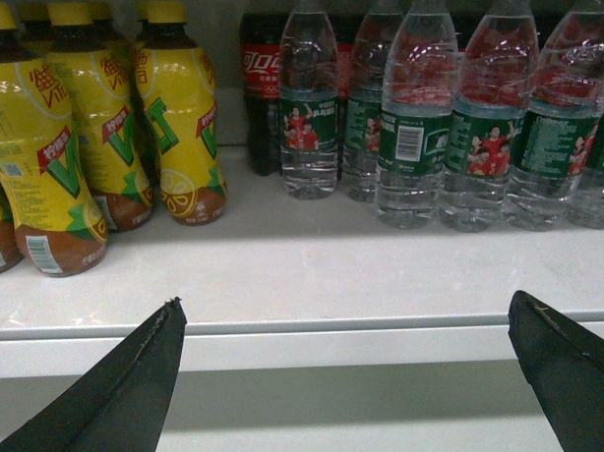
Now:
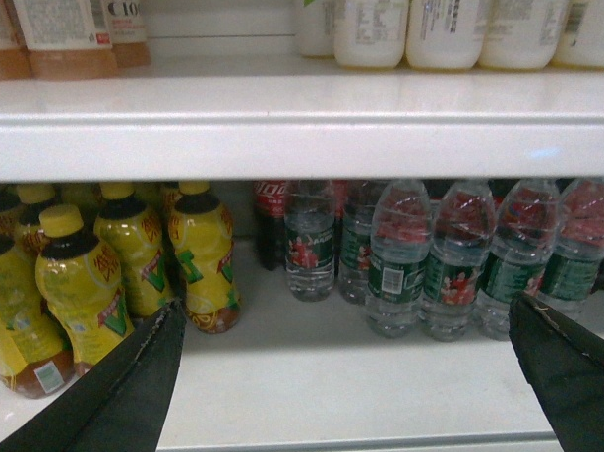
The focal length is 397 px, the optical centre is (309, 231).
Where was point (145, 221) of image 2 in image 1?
[105, 61]
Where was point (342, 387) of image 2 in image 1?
[349, 271]
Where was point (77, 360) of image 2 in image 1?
[16, 224]
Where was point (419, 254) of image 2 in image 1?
[442, 105]
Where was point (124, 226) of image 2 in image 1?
[78, 62]
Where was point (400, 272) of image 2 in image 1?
[419, 130]
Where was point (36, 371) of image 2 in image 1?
out of view
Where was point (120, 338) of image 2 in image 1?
[71, 199]
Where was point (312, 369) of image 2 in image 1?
[311, 256]
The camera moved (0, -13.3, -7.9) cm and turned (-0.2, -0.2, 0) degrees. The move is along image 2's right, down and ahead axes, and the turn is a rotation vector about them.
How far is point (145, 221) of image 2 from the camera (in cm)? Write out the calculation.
Match in image 1: (105, 61)
Lens distortion: small
Corrected for the turn = (105, 61) rotated by (0.2, 0.2, 0) degrees = (106, 60)
Disparity in y = 60 - 221 = -161 px
Pixels from centre = 60 - 231 = -171 px
Depth = (focal length * move down - pixels from centre * move ahead) / disparity = (397 * (-13.3) - (-171) * (-7.9)) / (-161) = (-5280.1 - 1350.9) / (-161) = -6631 / (-161) = 41.2 cm
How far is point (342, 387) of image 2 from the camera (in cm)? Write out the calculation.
Match in image 1: (349, 271)
Lens distortion: small
Corrected for the turn = (349, 271) rotated by (0.2, 0.2, 0) degrees = (350, 270)
Disparity in y = 270 - 387 = -117 px
Pixels from centre = 270 - 231 = 39 px
Depth = (focal length * move down - pixels from centre * move ahead) / disparity = (397 * (-13.3) - 39 * (-7.9)) / (-117) = (-5280.1 - (-308.1)) / (-117) = -4972 / (-117) = 42.5 cm
